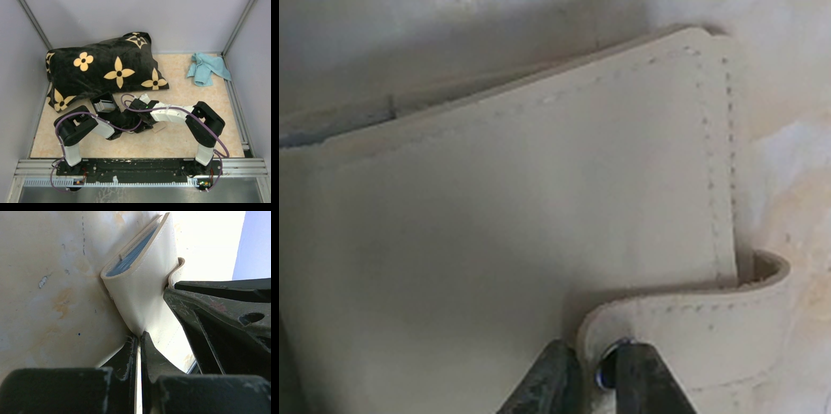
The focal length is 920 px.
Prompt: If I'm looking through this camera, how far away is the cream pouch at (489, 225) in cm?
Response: Around 13.5 centimeters

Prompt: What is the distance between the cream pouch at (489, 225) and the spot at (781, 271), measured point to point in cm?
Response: Around 5.8 centimeters

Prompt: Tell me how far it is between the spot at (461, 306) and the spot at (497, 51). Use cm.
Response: Around 3.9 centimeters

